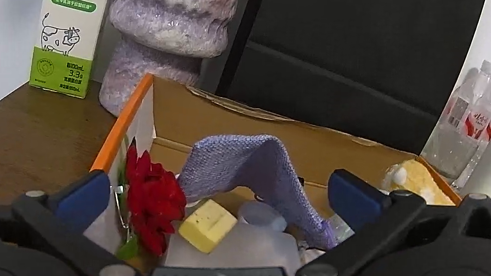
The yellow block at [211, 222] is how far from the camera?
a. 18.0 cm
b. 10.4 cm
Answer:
a
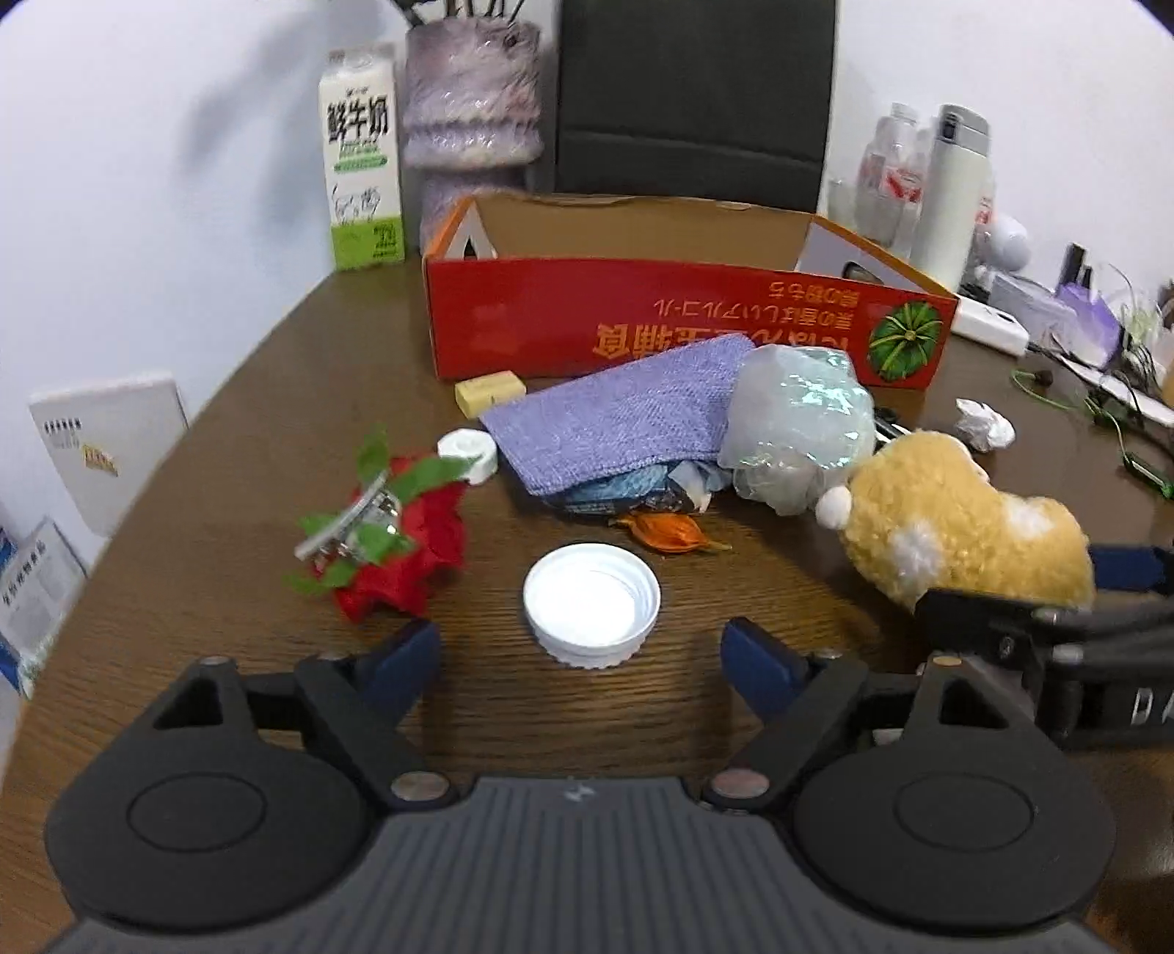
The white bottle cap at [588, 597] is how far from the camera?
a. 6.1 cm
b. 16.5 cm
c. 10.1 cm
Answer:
b
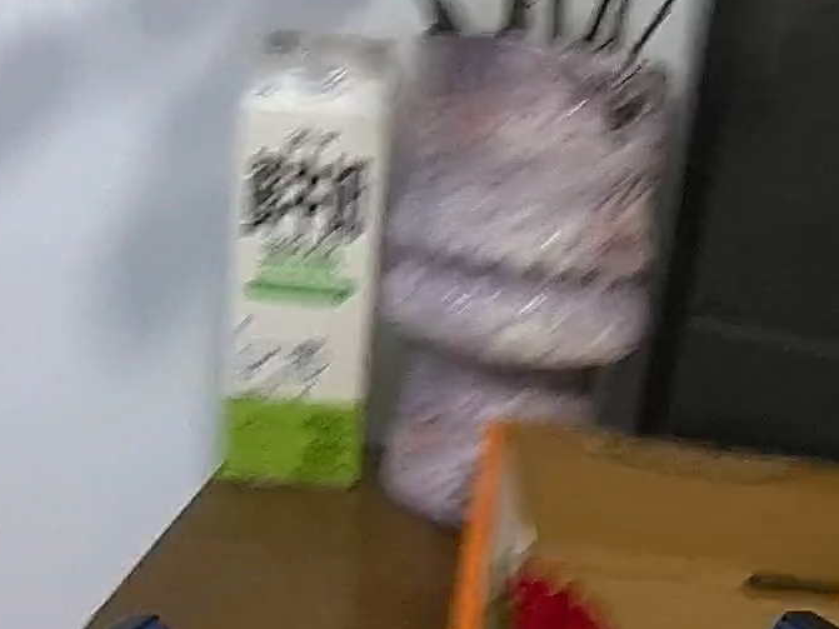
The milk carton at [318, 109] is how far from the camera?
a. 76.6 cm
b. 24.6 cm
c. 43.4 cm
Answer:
c
